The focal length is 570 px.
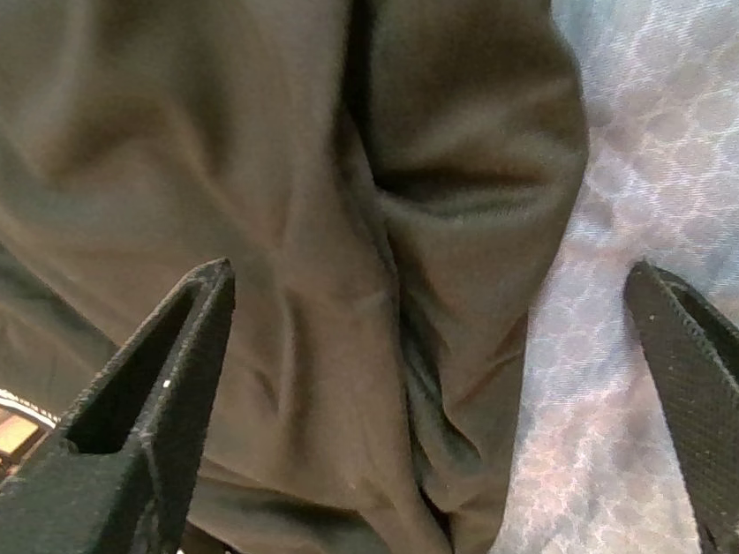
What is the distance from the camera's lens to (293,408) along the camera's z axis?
0.520ft

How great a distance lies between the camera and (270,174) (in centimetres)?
13.7

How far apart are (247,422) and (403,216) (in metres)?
0.086

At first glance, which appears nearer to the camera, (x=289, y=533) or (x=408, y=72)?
(x=408, y=72)

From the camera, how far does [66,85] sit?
0.148 meters

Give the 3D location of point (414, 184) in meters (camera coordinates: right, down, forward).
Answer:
(0.010, -0.020, 0.125)

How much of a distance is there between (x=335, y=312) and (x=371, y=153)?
38mm

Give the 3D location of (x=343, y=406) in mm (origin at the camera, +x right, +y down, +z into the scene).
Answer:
(-7, 34, 149)

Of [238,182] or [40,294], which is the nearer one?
[238,182]

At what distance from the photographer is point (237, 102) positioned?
13.6 cm

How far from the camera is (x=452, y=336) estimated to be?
131 mm

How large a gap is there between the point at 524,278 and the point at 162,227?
98 mm

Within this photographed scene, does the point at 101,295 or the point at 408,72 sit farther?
the point at 101,295

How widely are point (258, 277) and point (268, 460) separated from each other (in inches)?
2.28

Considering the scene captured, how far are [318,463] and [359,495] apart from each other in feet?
0.049

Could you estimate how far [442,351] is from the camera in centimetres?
13.3

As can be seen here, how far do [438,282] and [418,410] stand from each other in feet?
0.118

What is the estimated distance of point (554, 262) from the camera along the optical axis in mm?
132

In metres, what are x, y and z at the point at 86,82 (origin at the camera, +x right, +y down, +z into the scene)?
(-0.071, -0.049, 0.145)

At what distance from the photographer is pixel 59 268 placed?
181mm

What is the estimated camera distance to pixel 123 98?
14.6cm
